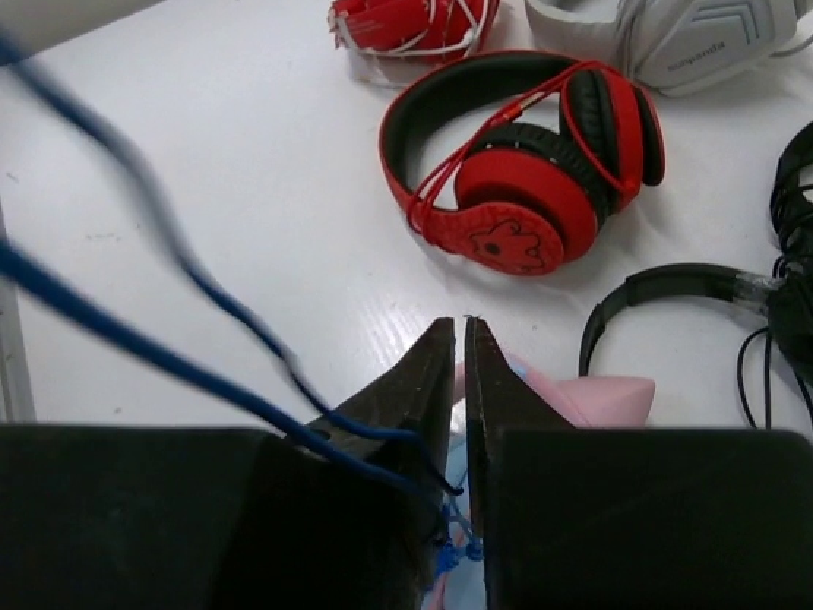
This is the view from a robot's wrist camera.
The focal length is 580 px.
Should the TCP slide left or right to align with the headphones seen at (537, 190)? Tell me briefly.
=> Right!
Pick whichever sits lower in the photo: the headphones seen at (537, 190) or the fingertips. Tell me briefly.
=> In the photo, the fingertips appear lower than the headphones seen at (537, 190).
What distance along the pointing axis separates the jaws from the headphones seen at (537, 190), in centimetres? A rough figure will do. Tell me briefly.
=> Approx. 13 cm.
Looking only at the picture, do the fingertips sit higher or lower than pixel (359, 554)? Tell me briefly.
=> The fingertips are higher in the picture.
